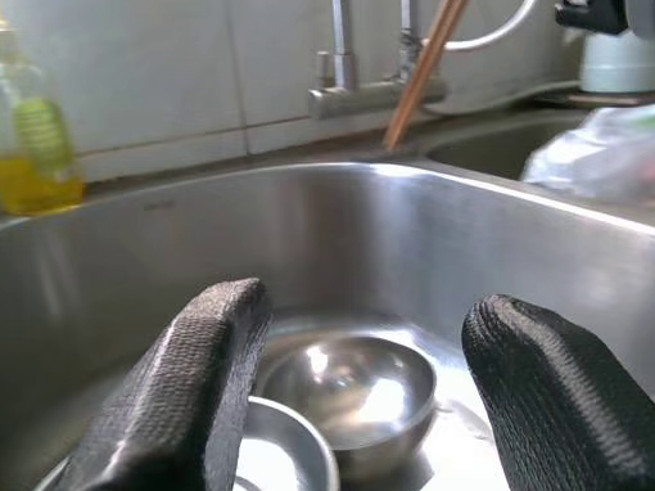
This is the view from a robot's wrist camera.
Which is nearer in depth, the point at (x=441, y=487) or the point at (x=437, y=364)?
The point at (x=441, y=487).
Out of the point at (x=353, y=285) and the point at (x=69, y=315), which is closer in?
The point at (x=69, y=315).
Let me check the distance from the point at (x=588, y=216) to the point at (x=437, y=364). Give it in cm. A rough figure will do.
20cm.
